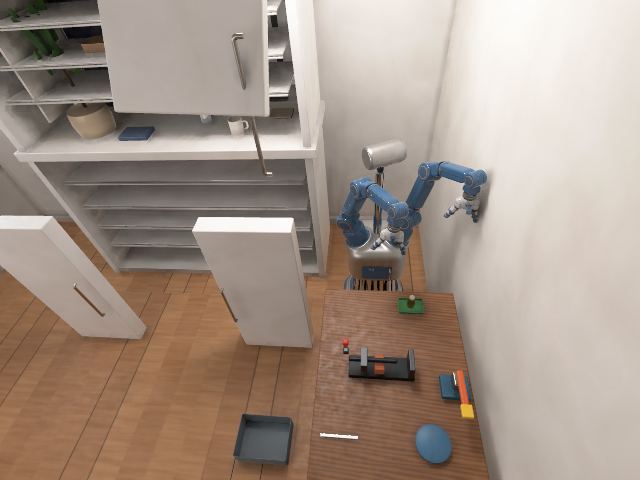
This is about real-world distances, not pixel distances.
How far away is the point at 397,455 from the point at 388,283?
111.0 centimetres

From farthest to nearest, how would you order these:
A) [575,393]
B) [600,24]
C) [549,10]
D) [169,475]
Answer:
1. [169,475]
2. [549,10]
3. [575,393]
4. [600,24]

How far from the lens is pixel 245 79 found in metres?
1.098

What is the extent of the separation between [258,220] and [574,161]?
1351 mm

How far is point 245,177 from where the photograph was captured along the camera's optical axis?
251.4 cm

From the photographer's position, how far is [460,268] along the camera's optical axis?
198.1 centimetres

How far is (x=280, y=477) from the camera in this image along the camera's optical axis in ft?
6.990

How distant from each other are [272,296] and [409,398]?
1.003 m

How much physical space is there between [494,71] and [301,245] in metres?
1.860

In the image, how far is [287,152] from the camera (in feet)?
7.131

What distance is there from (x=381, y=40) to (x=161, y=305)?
267.0 cm

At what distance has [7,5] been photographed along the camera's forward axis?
1.997 metres

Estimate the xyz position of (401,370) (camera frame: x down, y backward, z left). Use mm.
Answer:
(598, -1631, -373)

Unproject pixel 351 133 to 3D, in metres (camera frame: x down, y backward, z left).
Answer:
(-0.856, -2.860, -0.253)

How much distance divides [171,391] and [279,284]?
4.038ft

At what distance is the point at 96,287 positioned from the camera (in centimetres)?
234.7

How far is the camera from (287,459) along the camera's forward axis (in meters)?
2.133

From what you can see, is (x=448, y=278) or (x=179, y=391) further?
(x=179, y=391)

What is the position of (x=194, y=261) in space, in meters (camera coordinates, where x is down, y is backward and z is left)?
(0.199, -3.290, 1.160)

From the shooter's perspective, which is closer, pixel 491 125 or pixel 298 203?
pixel 491 125

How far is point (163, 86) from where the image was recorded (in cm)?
116.4

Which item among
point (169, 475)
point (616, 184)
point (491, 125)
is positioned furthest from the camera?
point (169, 475)
